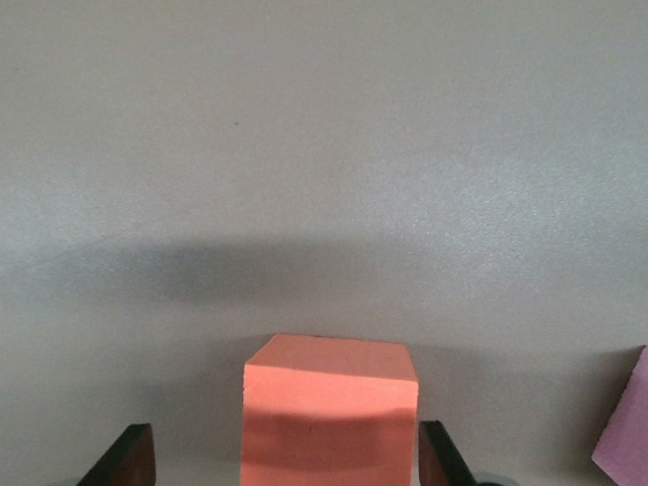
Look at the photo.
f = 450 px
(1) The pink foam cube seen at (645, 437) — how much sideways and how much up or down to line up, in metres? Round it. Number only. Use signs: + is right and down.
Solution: (+0.14, +0.01)
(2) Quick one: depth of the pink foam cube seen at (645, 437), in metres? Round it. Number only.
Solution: 0.18
